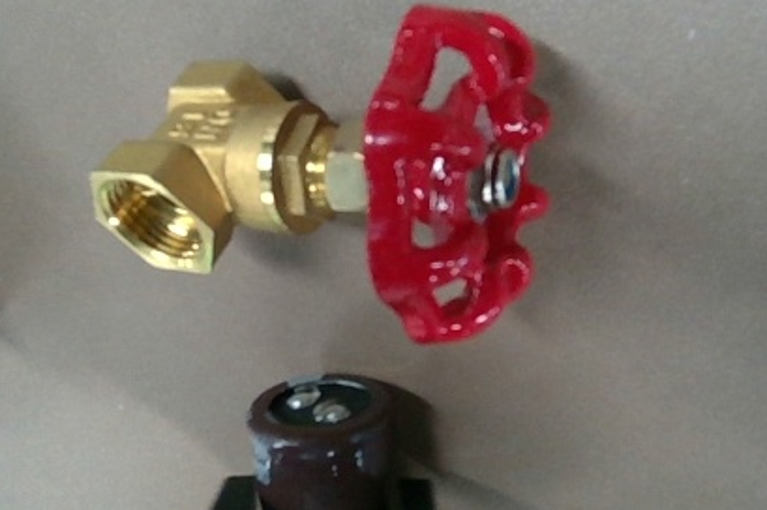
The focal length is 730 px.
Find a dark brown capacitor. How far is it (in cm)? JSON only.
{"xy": [319, 430], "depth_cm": 13.8}
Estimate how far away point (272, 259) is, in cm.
15.9
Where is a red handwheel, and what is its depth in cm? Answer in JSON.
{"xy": [452, 195], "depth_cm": 9.3}
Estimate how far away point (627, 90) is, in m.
0.123
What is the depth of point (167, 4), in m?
0.149
